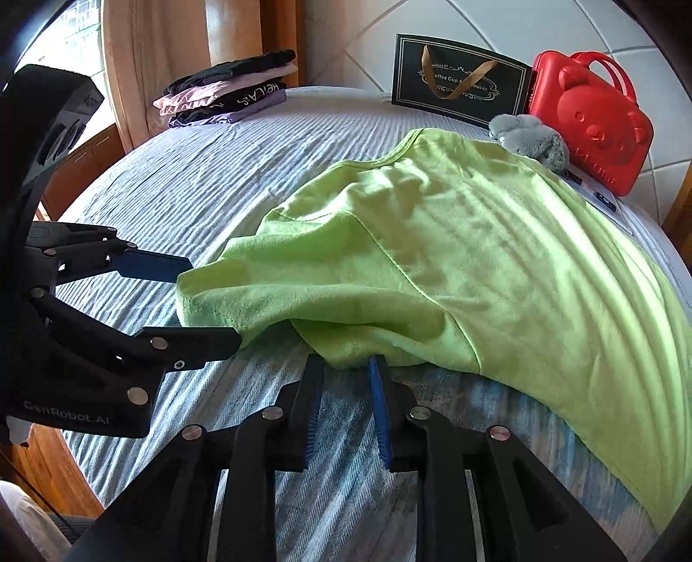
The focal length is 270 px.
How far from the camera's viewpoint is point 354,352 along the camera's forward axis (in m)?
0.12

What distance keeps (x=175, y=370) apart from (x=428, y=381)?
11.7 centimetres

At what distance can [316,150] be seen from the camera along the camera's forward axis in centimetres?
28.8

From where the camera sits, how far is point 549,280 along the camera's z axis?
0.522 ft

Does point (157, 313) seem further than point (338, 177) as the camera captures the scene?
No

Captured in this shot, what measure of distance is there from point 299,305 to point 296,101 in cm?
58.9

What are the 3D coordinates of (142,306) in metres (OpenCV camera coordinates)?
(-0.143, 0.010, 0.150)

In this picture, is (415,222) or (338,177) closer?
(415,222)

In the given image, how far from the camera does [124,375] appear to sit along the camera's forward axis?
0.06 meters

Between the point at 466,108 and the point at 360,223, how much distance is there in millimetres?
479

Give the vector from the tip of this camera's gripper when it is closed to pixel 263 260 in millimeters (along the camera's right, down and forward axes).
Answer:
(-51, -57, 31)

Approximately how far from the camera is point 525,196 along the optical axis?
0.23 meters

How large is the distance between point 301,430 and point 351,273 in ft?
0.34

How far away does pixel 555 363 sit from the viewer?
0.389ft

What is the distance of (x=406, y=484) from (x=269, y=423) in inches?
2.83

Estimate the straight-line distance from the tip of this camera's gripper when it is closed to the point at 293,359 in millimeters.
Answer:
27

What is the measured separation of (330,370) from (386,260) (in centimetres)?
7.6

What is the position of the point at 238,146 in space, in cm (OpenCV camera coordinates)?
(-15.0, -20.9, 31.6)

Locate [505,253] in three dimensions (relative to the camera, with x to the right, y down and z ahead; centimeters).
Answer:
(12.4, -3.0, 17.4)

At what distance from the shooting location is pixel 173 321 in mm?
143

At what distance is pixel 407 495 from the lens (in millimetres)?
90

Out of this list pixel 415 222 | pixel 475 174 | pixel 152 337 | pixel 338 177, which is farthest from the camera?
pixel 475 174

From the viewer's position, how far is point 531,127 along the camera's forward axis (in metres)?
0.30

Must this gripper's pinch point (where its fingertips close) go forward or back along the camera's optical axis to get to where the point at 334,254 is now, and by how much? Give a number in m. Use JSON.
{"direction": "forward", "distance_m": 0.037}

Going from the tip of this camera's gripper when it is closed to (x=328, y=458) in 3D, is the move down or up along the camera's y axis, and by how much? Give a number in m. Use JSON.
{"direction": "down", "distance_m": 0.037}

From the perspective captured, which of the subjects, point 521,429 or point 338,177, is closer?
point 521,429

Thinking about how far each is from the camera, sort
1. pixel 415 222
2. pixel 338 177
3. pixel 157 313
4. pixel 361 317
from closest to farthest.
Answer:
pixel 361 317 → pixel 157 313 → pixel 415 222 → pixel 338 177
